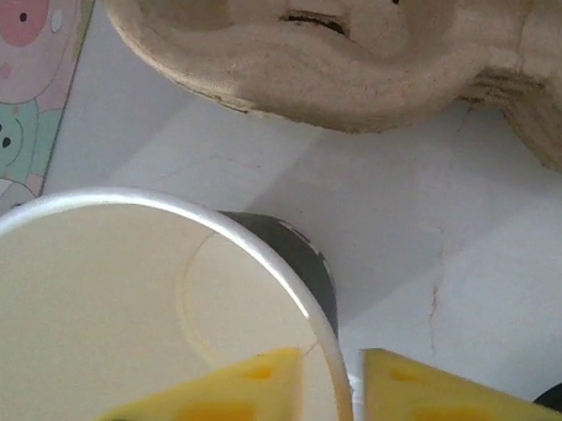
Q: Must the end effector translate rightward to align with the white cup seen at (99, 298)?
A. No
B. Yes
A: A.
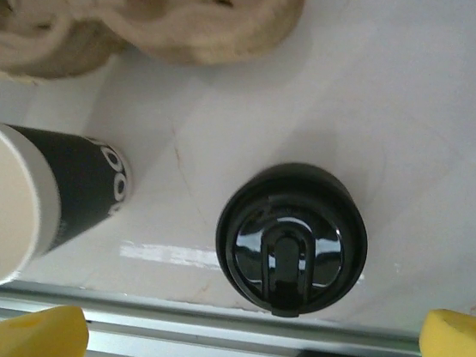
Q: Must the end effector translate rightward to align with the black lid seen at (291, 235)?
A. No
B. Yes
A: B.
